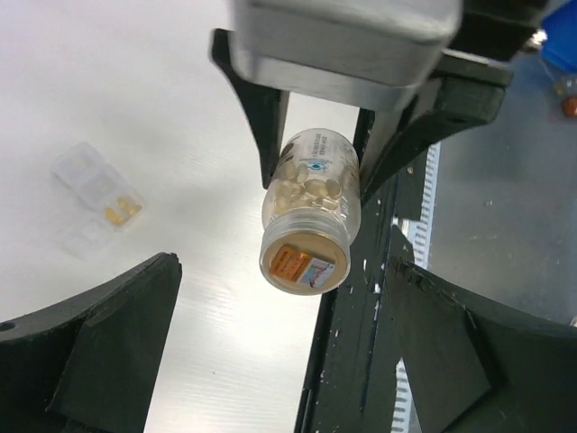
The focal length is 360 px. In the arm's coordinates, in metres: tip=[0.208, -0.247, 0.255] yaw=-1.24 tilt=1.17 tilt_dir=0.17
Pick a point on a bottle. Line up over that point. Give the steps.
Bottle: at (311, 207)
Going straight down, the gripper lands at: (278, 262)
Gap right in the picture: about 0.013 m
Gap up in the picture: about 0.024 m
Picture right, in the arm's axes = (cos(yaw), sin(yaw)) = (cos(-1.24), sin(-1.24)) = (0.325, -0.946)
Picture up, in the arm's axes = (-sin(yaw), cos(yaw)) = (0.946, 0.325)
Move = gap right * picture right + gap up * picture up = 0.013 * (0.325, -0.946) + 0.024 * (0.946, 0.325) = (0.027, -0.004) m
New position = tip + move = (0.208, -0.247) + (0.027, -0.004) = (0.235, -0.251) m
Length of the move = sqrt(0.027^2 + (-0.004)^2) = 0.027 m
Lined up to begin with (within 0.02 m)? 0.027 >= 0.02, so no
